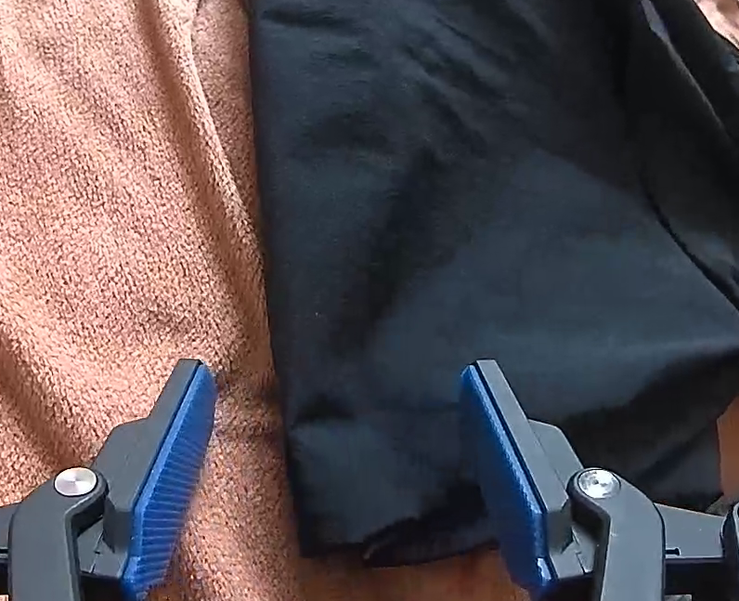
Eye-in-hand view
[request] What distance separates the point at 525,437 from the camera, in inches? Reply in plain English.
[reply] Its depth is about 3.8 inches.
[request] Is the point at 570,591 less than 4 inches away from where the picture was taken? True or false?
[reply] true
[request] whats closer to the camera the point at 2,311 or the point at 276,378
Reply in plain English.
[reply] The point at 2,311, I think.
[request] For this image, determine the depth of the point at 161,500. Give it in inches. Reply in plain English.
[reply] It's about 3.3 inches away.
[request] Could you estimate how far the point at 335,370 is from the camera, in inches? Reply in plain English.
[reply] I'd say 5.2 inches.
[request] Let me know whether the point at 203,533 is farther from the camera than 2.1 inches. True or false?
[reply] true
